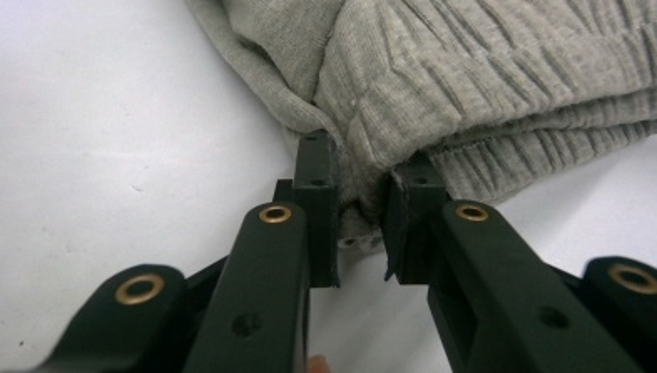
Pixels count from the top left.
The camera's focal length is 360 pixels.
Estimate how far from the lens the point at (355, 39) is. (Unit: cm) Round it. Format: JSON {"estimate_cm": 9}
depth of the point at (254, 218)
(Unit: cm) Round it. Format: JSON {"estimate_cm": 7}
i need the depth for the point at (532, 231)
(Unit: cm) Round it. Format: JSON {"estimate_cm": 12}
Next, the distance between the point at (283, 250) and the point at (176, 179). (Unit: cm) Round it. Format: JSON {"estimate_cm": 7}
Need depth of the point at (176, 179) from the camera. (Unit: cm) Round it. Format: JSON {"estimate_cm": 12}
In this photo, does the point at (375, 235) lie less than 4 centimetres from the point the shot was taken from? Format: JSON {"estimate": false}
